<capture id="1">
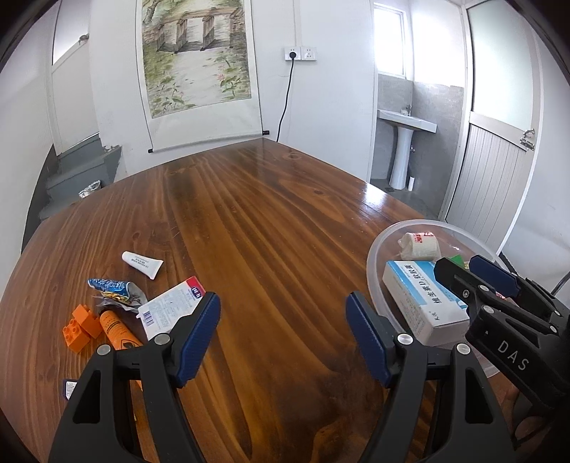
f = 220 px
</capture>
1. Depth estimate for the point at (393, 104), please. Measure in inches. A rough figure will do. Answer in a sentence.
The point at (393, 104) appears at a camera distance of 66 inches.
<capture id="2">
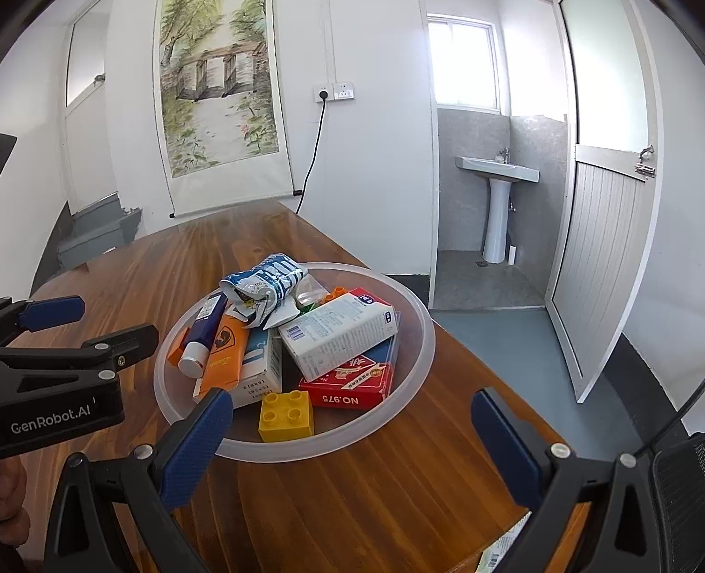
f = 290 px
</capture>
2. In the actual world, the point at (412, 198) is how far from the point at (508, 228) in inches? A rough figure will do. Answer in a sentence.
The distance of the point at (412, 198) from the point at (508, 228) is about 47 inches.
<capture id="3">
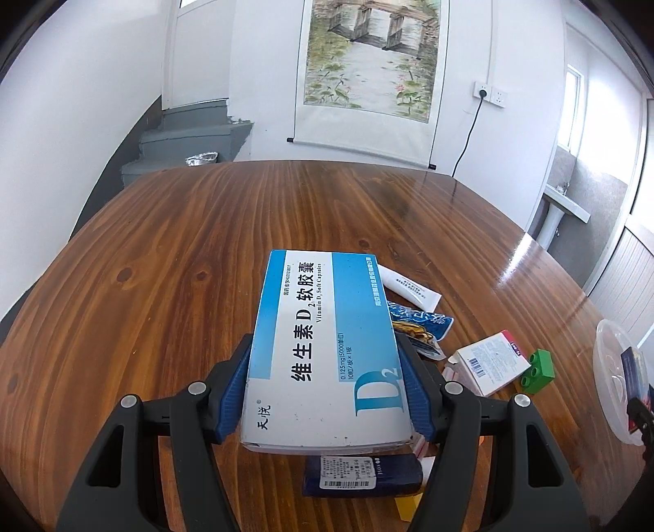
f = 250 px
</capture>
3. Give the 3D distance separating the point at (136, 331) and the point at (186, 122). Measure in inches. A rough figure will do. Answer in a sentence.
The straight-line distance between the point at (136, 331) and the point at (186, 122) is 73 inches.
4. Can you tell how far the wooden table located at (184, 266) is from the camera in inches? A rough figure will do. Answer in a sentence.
Relative to the camera, the wooden table located at (184, 266) sits at a depth of 10 inches.
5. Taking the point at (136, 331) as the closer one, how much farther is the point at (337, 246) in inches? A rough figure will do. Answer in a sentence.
The depth of the point at (337, 246) exceeds that of the point at (136, 331) by 5 inches.
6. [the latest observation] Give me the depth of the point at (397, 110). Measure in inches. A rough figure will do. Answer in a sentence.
From where the picture was taken, the point at (397, 110) is about 39 inches away.
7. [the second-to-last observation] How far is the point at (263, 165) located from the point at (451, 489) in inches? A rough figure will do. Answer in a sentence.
The point at (263, 165) and the point at (451, 489) sit about 55 inches from each other.
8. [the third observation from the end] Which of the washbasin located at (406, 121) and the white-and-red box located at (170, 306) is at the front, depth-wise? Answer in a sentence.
The washbasin located at (406, 121) and the white-and-red box located at (170, 306) differ in depth, and the closer of them is the white-and-red box.
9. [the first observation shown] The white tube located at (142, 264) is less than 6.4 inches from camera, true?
no
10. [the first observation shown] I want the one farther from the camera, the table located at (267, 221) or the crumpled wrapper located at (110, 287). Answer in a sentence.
Of the pair the table located at (267, 221) and the crumpled wrapper located at (110, 287), the one farther out is the table.
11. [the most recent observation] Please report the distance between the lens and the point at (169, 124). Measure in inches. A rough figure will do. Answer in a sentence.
The point at (169, 124) is at a depth of 57 inches.
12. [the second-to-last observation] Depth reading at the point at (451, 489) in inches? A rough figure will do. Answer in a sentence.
Looking through the camera, the point at (451, 489) is about 5 inches away.
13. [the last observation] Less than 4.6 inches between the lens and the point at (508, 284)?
no
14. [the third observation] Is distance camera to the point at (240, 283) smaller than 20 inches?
yes
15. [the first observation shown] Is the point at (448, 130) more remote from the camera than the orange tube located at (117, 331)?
yes
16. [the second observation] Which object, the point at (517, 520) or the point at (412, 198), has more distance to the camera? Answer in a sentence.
When the point at (517, 520) and the point at (412, 198) are compared by camera distance, the farther is the point at (412, 198).
